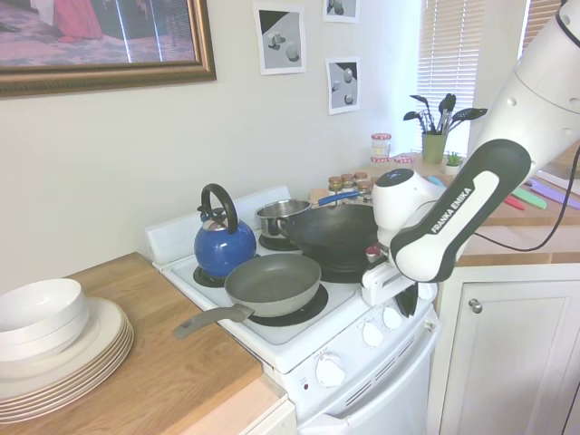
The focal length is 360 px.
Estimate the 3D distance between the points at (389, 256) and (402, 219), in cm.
9.0
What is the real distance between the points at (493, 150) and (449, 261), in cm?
16.8
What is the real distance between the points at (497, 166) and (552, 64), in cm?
11.2
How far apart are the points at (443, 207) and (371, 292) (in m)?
0.27
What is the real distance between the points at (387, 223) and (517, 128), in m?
0.27
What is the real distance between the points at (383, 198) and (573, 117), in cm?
28.5
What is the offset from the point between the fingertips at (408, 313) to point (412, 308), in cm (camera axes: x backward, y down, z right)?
1.9, -1.5, 0.4
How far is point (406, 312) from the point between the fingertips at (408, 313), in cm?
2.6
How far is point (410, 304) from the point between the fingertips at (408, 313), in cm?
3.8
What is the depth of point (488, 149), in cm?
41.9
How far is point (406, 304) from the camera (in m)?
0.76
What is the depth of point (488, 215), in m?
0.45
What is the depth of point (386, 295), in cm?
71.1
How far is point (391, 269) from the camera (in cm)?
68.9
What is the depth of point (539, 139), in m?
0.40
